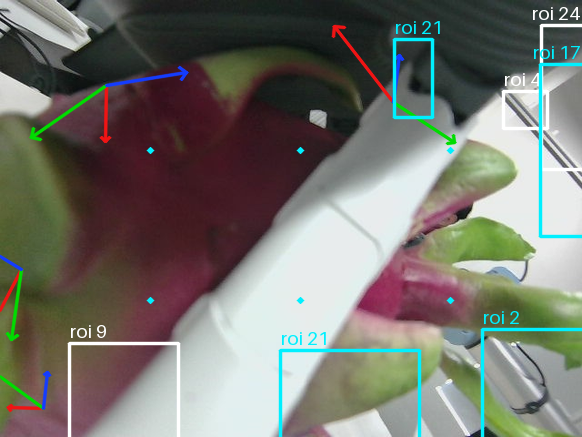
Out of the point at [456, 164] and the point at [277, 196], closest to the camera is the point at [277, 196].
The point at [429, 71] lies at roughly 2.9 inches from the camera.
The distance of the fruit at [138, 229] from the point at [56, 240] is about 0.6 inches.
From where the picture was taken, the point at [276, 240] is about 2.8 inches away.
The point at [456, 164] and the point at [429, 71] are 1.7 inches apart.
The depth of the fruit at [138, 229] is 3.3 inches.
